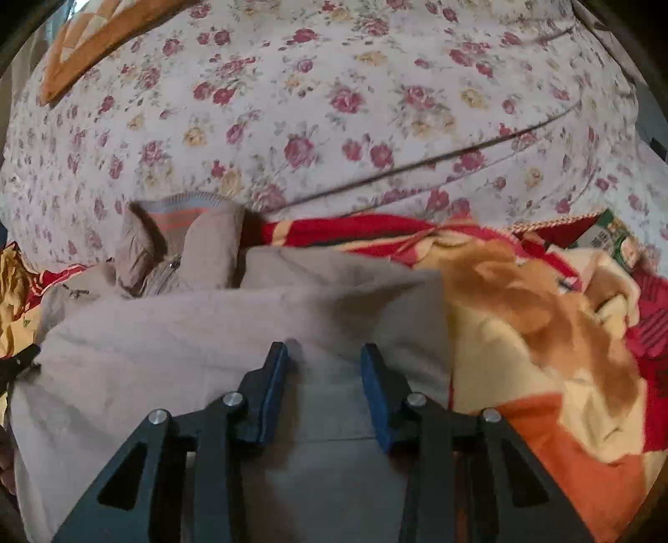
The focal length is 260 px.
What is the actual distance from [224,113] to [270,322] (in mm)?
193

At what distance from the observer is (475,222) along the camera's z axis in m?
0.207

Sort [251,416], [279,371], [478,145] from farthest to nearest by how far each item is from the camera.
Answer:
[478,145]
[279,371]
[251,416]

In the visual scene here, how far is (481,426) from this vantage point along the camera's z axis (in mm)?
60

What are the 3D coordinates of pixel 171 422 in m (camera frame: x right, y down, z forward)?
(-0.050, 0.045, 0.065)

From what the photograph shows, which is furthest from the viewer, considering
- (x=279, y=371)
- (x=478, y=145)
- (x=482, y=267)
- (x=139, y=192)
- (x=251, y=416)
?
(x=139, y=192)

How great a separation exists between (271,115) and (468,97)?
0.586 ft

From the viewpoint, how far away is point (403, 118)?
0.172 meters

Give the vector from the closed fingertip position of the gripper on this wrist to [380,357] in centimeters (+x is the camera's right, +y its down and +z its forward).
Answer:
(2.3, -0.6, -2.5)

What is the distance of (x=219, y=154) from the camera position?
0.192m

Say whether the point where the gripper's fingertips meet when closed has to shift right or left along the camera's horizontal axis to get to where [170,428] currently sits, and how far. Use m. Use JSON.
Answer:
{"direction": "left", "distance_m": 0.050}

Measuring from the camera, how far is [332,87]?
17.0 cm

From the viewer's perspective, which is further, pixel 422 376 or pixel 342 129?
pixel 342 129

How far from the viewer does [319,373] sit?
112 millimetres

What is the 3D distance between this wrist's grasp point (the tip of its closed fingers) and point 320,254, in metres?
0.066

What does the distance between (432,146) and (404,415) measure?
199mm

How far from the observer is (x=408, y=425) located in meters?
0.068

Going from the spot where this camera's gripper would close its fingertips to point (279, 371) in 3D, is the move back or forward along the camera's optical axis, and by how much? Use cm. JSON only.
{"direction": "back", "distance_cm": 3.1}

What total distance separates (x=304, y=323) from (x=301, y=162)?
13.8 centimetres

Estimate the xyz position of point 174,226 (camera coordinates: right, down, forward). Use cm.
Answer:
(-13.5, -5.3, 20.1)

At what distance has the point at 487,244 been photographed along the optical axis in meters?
0.150

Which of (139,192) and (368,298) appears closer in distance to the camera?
(368,298)

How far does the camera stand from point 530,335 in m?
0.108

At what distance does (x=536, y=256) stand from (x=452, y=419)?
0.140 metres

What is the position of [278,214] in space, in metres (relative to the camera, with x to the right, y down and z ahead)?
(-0.038, -0.061, 0.212)

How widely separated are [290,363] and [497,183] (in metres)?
0.232

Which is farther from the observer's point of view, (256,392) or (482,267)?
(482,267)
